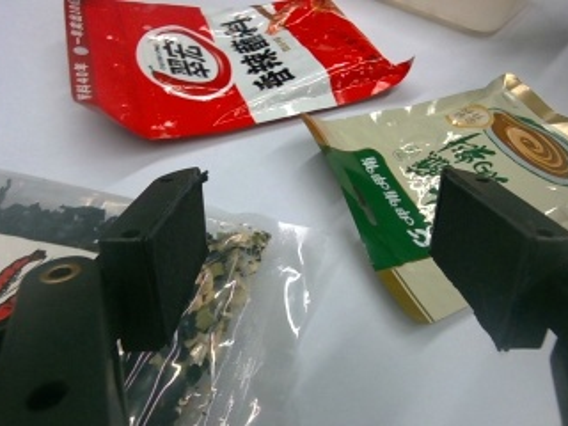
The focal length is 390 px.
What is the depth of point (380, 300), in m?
0.177
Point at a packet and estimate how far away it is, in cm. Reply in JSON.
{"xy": [187, 70], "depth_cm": 26.7}
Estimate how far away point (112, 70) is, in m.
0.239
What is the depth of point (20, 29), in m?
0.302
